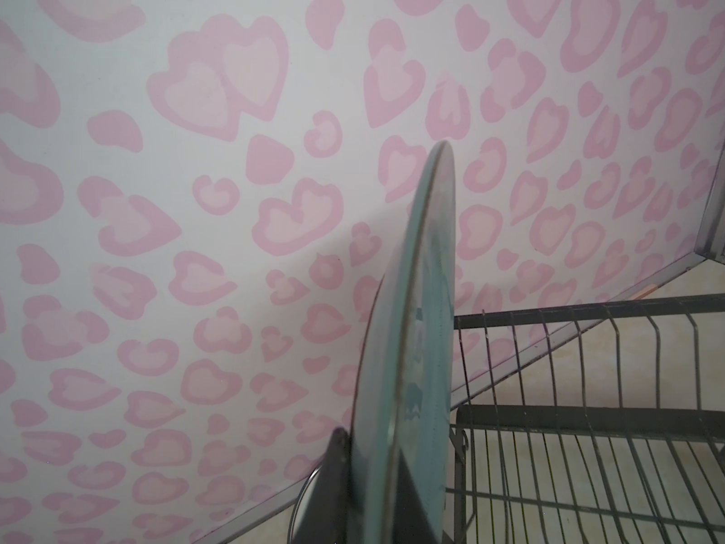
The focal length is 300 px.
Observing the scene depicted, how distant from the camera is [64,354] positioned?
12.54 inches

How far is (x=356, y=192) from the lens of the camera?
1.088 ft

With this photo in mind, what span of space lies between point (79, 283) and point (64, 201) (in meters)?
0.08

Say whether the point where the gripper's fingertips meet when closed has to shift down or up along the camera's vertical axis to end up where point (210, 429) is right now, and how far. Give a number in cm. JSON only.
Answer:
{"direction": "down", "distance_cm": 15.1}

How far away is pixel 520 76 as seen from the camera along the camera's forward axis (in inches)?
12.71

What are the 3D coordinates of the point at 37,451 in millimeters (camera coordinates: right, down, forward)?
(-384, 199, 357)

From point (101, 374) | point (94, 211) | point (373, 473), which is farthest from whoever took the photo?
point (101, 374)

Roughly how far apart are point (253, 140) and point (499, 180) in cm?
28.3

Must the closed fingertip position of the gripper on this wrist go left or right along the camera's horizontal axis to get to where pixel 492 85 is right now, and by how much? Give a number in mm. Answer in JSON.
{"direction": "right", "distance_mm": 138}

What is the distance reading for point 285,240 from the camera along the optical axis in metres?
0.33

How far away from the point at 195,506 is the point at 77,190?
0.46 m

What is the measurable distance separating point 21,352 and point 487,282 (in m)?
0.55

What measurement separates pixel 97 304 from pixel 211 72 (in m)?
0.24

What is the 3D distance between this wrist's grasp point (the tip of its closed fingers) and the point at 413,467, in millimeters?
62

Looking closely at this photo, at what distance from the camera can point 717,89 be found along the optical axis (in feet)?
1.30

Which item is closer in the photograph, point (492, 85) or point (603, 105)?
point (492, 85)

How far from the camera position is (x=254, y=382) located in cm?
40.4

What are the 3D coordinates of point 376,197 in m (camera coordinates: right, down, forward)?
(0.016, -0.078, 0.340)

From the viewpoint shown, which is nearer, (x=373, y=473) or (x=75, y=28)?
(x=373, y=473)

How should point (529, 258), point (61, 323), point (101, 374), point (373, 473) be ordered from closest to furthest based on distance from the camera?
point (373, 473) < point (61, 323) < point (101, 374) < point (529, 258)

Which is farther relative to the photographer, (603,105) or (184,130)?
(603,105)

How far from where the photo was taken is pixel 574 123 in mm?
365

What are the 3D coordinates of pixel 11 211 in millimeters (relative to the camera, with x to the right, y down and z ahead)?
(-298, -48, 256)

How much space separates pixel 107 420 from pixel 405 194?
437 millimetres

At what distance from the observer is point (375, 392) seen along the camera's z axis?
82 millimetres

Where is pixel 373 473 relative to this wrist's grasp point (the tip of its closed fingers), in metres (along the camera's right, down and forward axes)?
(0.004, -0.007, -0.022)

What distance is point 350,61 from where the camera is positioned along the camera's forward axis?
0.911 ft
